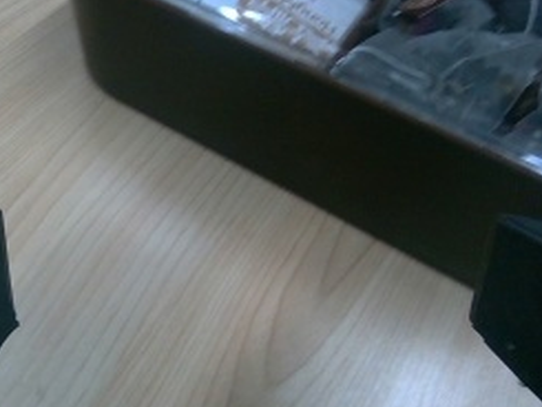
closer: the point at (45, 401) or the point at (374, 286) ... The point at (45, 401)
the point at (253, 56) depth estimate ... 16 cm
Euclidean distance the point at (14, 259) to the point at (45, 401) ... 5 cm
distance the point at (379, 248) to the point at (490, 80) ... 7 cm
